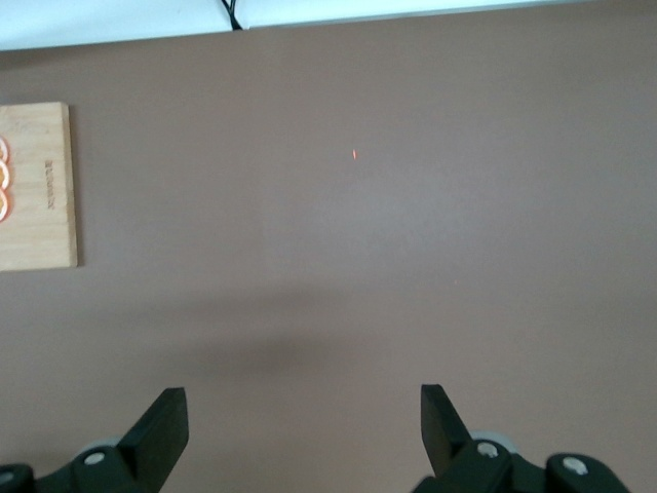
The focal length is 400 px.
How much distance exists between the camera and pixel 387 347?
0.559 meters

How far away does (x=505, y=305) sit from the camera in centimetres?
55.2

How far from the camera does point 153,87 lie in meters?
0.577

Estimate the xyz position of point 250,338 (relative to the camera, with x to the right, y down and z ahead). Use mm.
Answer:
(-114, 129, 567)

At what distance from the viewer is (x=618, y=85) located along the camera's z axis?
1.797 ft

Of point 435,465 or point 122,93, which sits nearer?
point 435,465

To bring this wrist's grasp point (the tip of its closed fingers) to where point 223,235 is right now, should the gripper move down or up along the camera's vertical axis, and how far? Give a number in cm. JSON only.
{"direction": "up", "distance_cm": 7.8}

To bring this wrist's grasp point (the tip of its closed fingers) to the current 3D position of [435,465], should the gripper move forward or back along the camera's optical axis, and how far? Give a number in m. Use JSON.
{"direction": "back", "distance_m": 0.035}

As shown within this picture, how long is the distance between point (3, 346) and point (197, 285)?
0.308 metres

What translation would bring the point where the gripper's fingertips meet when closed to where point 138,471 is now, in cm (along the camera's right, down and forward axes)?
(-4.4, 0.4, -5.2)

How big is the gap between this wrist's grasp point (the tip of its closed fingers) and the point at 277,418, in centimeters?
44.6

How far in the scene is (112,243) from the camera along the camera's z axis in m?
0.578

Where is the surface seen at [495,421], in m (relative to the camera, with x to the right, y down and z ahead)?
(0.229, 0.242, 0.551)

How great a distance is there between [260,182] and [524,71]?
404 millimetres

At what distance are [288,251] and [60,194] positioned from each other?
0.342 meters

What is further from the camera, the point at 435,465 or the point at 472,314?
the point at 472,314

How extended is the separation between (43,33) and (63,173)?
0.213m

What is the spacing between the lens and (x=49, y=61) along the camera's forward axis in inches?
23.03

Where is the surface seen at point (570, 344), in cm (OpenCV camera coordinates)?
(33.2, 13.4, 54.8)

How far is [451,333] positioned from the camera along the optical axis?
0.555m

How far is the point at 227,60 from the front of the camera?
573 mm

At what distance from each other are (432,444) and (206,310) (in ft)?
1.599

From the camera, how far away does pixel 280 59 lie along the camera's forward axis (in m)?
0.569

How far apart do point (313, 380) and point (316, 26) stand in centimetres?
50.7
